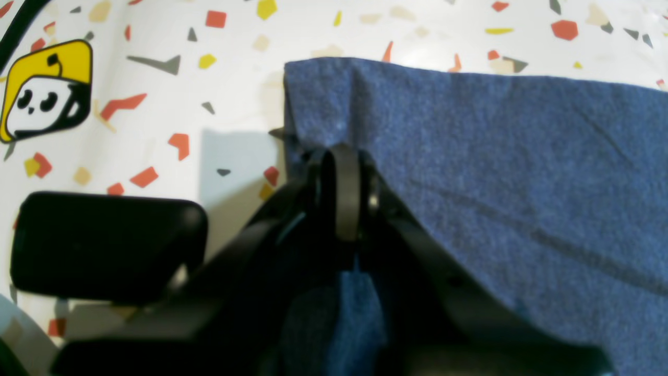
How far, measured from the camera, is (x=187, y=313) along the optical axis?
5.3 centimetres

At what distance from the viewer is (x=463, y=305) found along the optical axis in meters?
0.057

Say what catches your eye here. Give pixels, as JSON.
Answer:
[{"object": "panda sticker", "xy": [44, 91]}]
